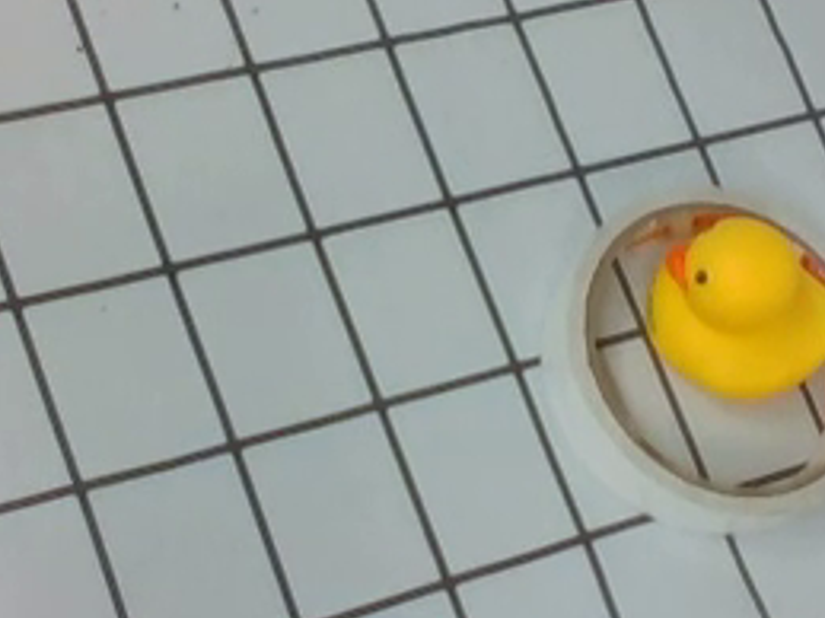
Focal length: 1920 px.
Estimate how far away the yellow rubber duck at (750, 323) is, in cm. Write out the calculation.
Real size ~ 4.7 cm
Endpoints: (673, 246), (804, 377)
Apparent size = sqrt((804 - 673)**2 + (377 - 246)**2) = 185 px
Depth = focal length * real size / apparent size = 1920 * 4.7 / 185 = 48.8 cm
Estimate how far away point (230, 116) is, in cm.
48.6
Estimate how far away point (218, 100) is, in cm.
48.6
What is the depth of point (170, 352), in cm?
46.1
